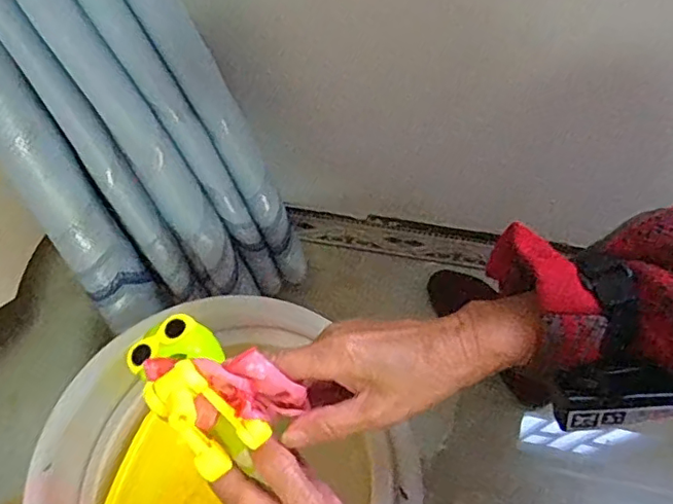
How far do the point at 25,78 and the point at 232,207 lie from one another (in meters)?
0.249

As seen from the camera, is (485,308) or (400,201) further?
(400,201)

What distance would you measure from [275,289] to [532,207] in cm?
35.2

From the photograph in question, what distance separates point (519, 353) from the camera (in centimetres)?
31.9

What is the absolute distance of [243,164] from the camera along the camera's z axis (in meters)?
0.561

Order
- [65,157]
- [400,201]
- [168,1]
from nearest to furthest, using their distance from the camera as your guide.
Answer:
1. [168,1]
2. [65,157]
3. [400,201]

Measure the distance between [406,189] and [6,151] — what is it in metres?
0.448

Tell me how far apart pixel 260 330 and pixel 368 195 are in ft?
0.876

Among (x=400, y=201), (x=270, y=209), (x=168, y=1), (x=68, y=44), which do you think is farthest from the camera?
(x=400, y=201)

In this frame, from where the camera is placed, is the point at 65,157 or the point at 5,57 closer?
the point at 5,57

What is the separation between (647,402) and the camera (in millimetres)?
332

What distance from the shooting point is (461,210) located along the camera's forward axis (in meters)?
0.750

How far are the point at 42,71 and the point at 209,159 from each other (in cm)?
17.4

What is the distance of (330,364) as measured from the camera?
31.7 centimetres

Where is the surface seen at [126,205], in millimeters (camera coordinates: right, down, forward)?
(-192, -43, 528)

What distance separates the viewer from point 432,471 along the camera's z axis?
0.742m

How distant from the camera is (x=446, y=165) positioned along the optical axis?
681mm

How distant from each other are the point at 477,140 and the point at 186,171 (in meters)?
0.317

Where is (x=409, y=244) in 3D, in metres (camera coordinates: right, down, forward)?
(0.107, -0.011, 0.850)

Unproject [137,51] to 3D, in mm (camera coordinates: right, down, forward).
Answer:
(-140, -141, 407)

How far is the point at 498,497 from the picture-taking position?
723mm

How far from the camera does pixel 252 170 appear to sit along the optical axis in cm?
57.9

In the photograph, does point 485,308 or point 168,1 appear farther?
point 168,1
